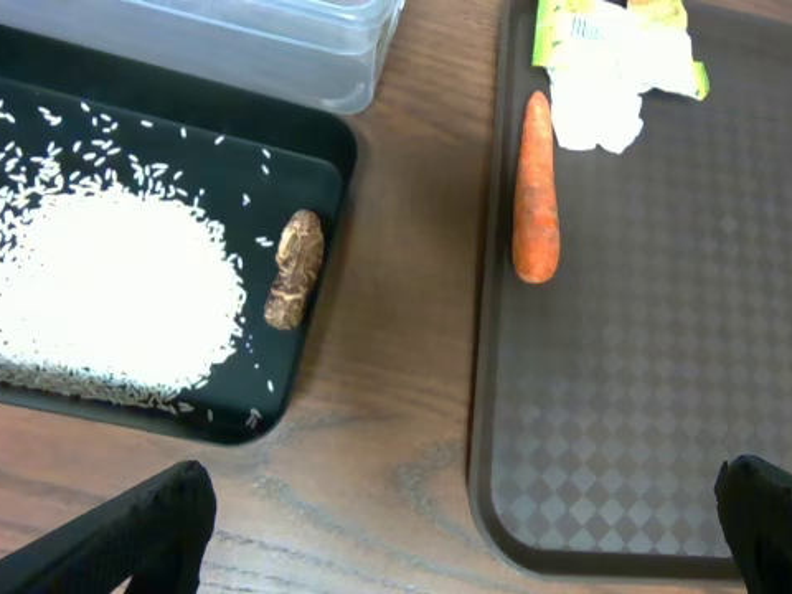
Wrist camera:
Q1. Looking at a transparency of this image from its reverse side, is the orange carrot to the right or left?
A1. left

Q2. Moving sideways, through which edge could the black tray at <670, 362> leave the frame after the shorter trip: right or left?
A2. right

Q3. If the gripper's shell got scuffed by the orange carrot, which side, left or right in the camera's view, would the scuff most likely be on?
A3. right

Q4. Pulling the black tray at <670, 362> to centre it in the picture: is the trailing edge its left or right side?
A4. right

